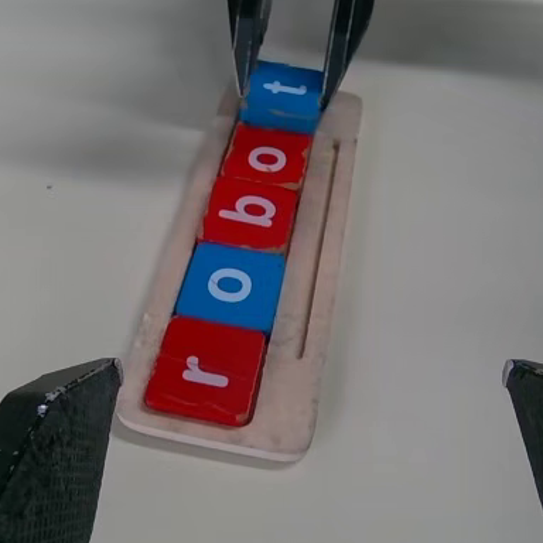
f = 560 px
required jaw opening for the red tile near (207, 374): 1.2 in.
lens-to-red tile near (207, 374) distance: 6.5 in.
